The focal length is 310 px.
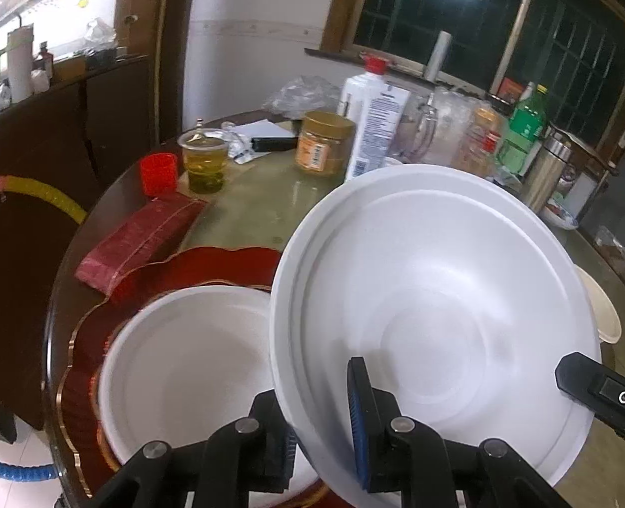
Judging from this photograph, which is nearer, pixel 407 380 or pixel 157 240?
pixel 407 380

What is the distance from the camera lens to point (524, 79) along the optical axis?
3.946 ft

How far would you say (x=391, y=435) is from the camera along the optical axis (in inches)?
2.68

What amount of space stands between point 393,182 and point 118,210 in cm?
37.3

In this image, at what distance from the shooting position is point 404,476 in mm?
58

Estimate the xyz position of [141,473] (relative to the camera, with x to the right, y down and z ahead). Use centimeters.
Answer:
(-4.3, 5.1, 5.2)

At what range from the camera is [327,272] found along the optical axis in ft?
0.40

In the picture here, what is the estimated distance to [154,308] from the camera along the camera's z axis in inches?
6.41

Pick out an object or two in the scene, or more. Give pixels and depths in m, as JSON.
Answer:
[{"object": "large white plate", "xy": [433, 318], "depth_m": 0.146}, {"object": "red scalloped charger", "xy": [93, 348], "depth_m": 0.145}, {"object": "red cup", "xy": [159, 174], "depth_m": 0.376}, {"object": "red box", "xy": [143, 243], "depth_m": 0.291}]

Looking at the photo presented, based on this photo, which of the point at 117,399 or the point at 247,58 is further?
the point at 247,58

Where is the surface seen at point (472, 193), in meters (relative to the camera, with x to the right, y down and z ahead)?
(0.077, -0.031, 0.133)

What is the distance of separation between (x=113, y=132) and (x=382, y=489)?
141.4 cm

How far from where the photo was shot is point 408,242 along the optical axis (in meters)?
0.14

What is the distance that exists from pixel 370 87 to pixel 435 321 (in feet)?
0.98

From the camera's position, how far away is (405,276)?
0.480ft

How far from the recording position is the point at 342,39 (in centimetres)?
130.3

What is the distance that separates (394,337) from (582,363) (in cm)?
9.3

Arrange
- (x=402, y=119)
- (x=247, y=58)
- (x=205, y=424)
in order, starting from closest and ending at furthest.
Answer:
(x=205, y=424), (x=402, y=119), (x=247, y=58)
